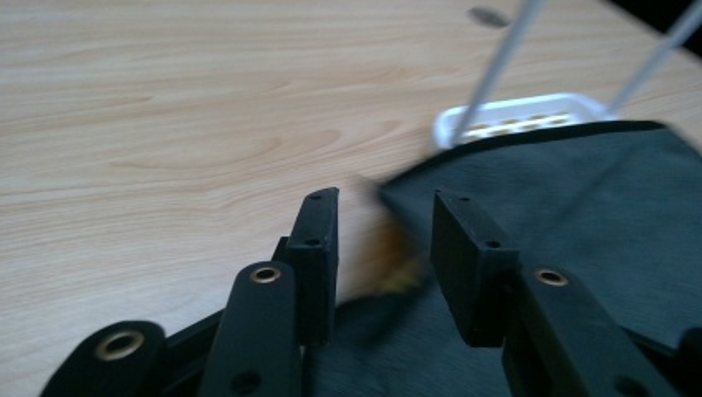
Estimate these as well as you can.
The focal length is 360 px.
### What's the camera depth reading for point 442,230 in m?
Roughly 0.093 meters.

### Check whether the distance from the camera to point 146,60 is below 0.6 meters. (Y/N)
Y.

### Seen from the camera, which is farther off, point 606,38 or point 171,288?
Point 606,38.

